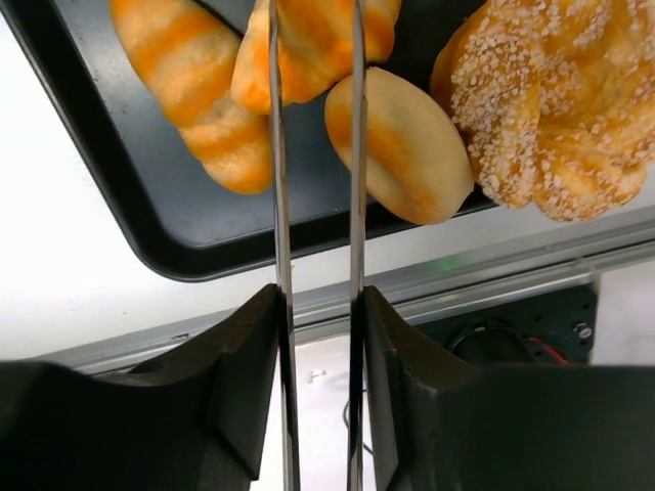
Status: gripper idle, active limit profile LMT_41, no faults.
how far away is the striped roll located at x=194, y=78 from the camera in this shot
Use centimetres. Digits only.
20.6
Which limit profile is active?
LMT_41
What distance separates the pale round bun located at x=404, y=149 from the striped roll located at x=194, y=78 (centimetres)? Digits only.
11.4
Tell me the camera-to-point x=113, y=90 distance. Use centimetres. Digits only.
23.8
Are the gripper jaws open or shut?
Slightly open
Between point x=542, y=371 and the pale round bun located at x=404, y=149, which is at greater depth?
pale round bun located at x=404, y=149
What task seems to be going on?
The gripper seems to be picking up or placing bread at a dark tray.
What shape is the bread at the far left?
It is a long, rounded oval with ridges across it.
